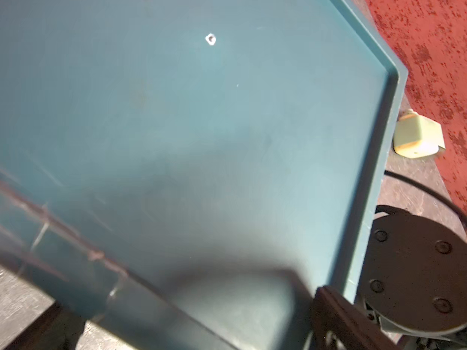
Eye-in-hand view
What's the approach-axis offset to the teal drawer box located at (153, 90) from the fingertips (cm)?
2.9 cm ahead.
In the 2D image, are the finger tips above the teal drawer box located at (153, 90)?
No.
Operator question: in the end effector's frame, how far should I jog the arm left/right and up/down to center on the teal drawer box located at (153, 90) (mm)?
Aligning the claw with the teal drawer box located at (153, 90) in the end effector's frame takes 16 mm left and 67 mm up.
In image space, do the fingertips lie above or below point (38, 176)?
The fingertips appear below point (38, 176) in the photo.
